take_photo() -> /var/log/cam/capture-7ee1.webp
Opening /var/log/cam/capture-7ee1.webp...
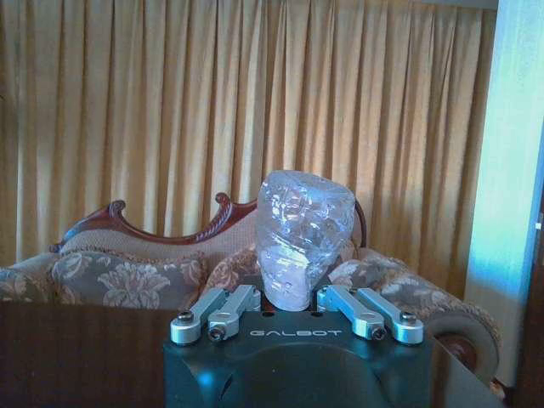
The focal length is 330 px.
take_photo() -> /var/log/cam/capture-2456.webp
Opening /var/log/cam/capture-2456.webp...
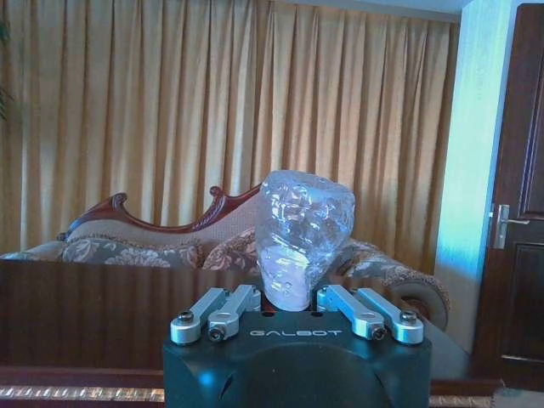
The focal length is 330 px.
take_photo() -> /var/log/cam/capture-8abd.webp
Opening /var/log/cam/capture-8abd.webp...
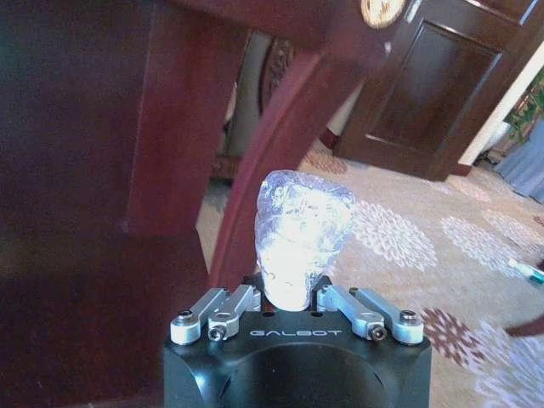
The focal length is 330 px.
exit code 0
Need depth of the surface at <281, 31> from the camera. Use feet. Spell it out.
one foot
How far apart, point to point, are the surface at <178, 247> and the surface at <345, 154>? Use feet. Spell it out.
five feet
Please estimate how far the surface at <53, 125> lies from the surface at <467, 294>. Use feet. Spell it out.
five feet
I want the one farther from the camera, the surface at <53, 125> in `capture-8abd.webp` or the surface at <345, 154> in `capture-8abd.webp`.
the surface at <345, 154> in `capture-8abd.webp`
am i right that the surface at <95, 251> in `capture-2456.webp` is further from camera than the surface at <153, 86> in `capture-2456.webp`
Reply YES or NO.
NO
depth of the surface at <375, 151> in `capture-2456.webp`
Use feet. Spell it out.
nine feet
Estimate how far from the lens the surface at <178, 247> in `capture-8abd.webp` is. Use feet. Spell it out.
three feet
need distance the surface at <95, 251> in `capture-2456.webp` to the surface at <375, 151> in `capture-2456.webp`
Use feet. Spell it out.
seven feet
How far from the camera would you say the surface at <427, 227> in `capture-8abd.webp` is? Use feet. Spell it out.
five feet
